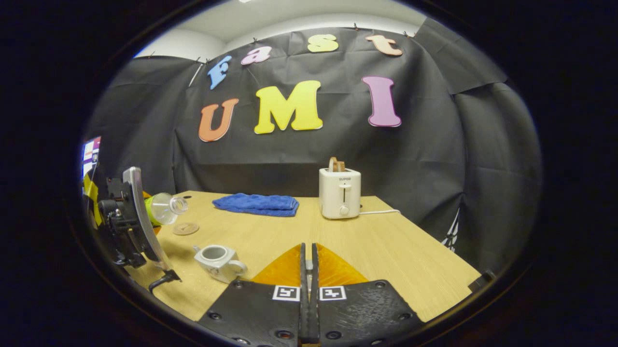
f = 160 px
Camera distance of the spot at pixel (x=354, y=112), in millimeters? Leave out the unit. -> 624
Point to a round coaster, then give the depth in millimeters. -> (x=186, y=228), 320 mm
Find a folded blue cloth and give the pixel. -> (x=256, y=202)
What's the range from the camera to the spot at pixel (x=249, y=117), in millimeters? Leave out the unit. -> 734
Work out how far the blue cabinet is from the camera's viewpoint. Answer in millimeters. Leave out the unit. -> not in the image
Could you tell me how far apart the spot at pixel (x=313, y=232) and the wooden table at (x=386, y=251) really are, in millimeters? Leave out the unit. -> 201
